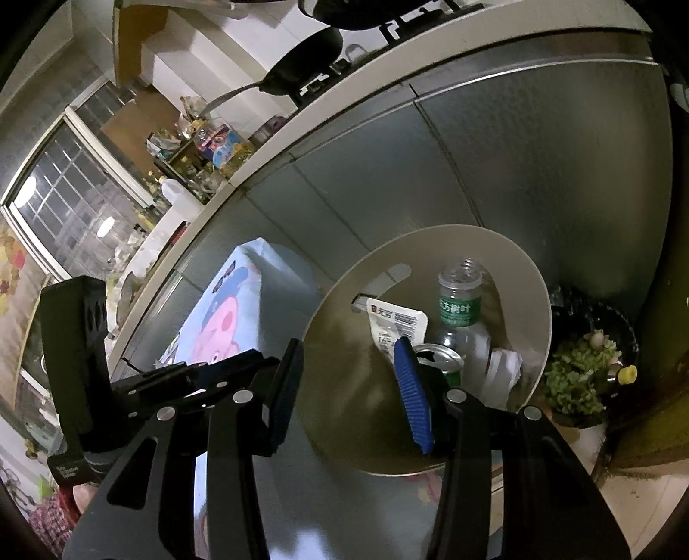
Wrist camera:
Out of the bin at 345,414 and point 420,87, closest to the camera is the bin at 345,414.
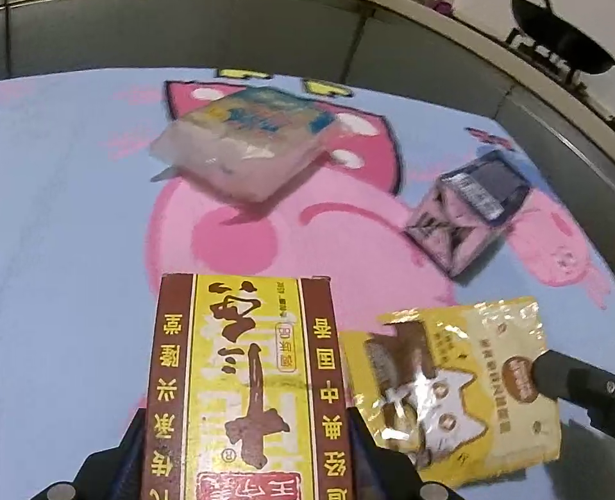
Out of the yellow pouch at 476,388 and the dark box at 470,208, closest to the camera is the yellow pouch.
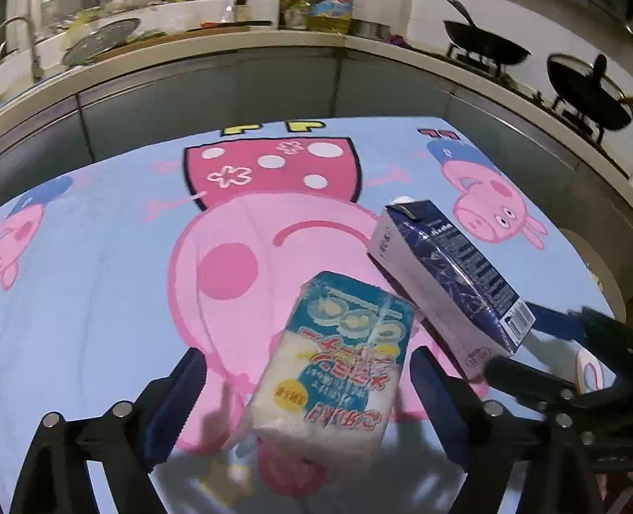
Out of the blue-and-white soft packet at 338,362 and the dark blue carton at 444,279, closest to the camera is the blue-and-white soft packet.
